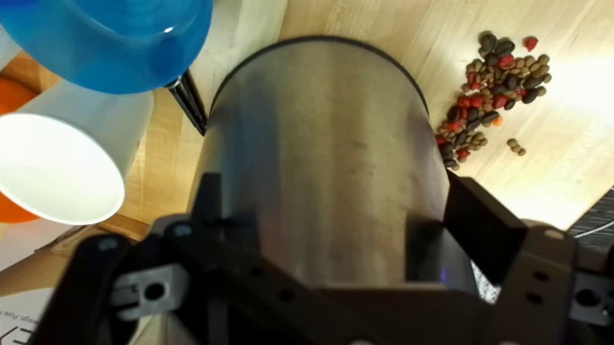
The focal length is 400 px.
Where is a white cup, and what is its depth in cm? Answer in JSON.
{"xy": [58, 148], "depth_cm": 20.9}
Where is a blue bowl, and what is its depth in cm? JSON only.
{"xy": [102, 9], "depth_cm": 25.3}
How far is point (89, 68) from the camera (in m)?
0.241
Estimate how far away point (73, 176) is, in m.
0.221
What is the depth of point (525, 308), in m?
0.080
